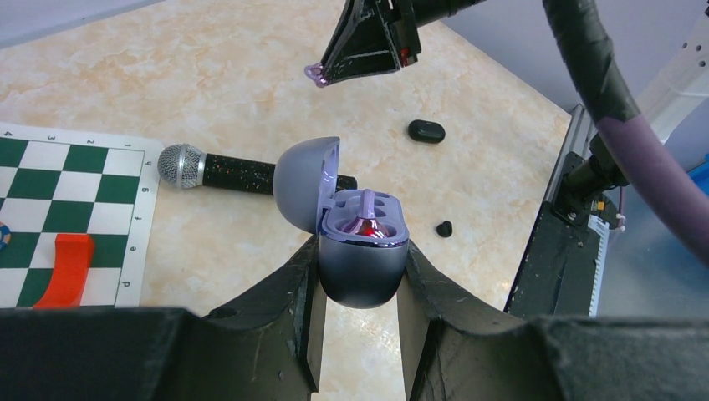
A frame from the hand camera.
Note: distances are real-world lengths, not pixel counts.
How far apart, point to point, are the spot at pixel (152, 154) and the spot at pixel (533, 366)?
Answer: I get 488 mm.
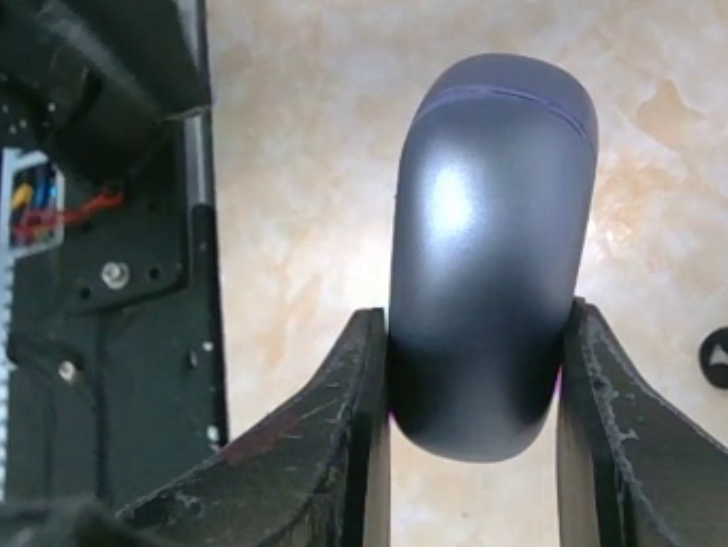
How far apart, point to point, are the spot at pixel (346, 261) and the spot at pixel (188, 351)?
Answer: I get 91 mm.
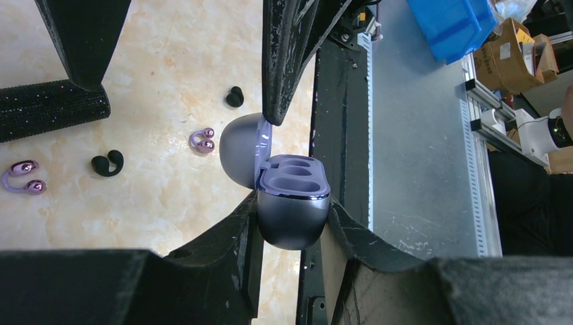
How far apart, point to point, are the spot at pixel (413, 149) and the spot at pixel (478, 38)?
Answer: I get 353 mm.
